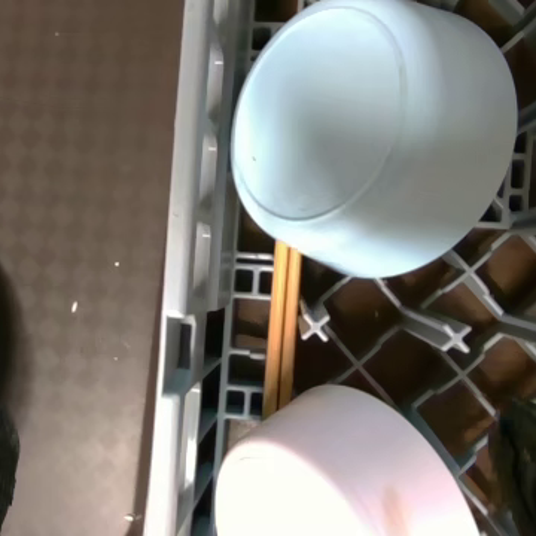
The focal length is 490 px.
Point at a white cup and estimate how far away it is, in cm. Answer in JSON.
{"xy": [377, 118], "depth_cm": 16.4}
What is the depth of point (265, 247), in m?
0.27
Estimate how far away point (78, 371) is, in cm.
29.0
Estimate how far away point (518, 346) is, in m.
0.26
